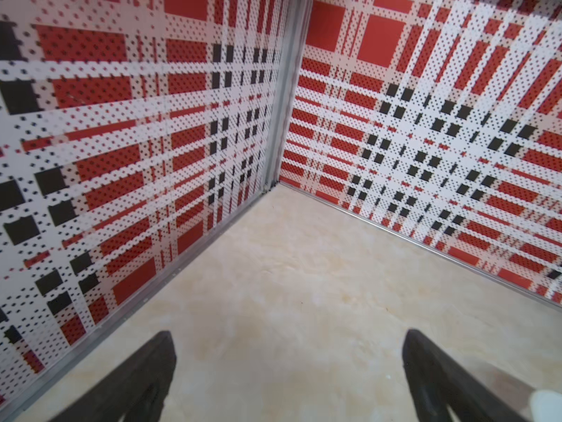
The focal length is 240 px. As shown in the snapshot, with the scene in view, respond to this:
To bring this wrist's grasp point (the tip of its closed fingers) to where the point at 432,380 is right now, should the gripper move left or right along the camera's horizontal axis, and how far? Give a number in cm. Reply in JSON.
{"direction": "right", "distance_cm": 4.6}

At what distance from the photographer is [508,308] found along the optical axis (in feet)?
1.470

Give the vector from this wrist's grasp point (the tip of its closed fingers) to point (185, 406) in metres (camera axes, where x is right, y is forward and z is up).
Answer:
(-0.101, 0.153, -0.139)

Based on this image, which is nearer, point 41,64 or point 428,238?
point 41,64

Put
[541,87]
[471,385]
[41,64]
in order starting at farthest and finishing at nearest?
1. [541,87]
2. [41,64]
3. [471,385]

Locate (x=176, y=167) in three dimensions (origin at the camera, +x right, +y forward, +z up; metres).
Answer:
(-0.154, 0.355, 0.060)

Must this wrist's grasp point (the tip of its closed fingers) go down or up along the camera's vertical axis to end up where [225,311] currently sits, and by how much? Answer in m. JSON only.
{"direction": "down", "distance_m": 0.082}

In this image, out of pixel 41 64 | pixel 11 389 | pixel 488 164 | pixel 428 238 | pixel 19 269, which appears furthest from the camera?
pixel 428 238

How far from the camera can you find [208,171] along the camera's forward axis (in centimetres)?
43.0

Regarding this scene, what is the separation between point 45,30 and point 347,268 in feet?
1.516

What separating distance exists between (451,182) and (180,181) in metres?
0.556

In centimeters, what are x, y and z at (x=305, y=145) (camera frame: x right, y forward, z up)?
(6.4, 60.9, 15.8)

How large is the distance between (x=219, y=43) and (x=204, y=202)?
0.811 ft

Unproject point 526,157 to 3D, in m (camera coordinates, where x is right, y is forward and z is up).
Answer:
(0.472, 0.441, 0.097)

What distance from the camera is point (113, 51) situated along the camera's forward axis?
8.75 inches

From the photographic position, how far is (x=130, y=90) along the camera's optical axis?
0.819 ft

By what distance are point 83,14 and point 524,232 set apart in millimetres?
783

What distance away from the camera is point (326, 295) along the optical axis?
0.389 m

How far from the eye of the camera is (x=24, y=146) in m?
0.193

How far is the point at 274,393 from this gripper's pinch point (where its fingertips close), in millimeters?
228

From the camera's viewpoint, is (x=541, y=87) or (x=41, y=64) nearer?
(x=41, y=64)

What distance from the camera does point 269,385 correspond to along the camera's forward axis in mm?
277

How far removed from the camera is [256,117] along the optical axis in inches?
20.08

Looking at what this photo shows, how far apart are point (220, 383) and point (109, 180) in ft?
0.806

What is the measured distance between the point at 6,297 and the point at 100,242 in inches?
3.30

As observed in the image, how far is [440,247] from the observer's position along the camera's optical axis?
59.6 centimetres

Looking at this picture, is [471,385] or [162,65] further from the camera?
[162,65]
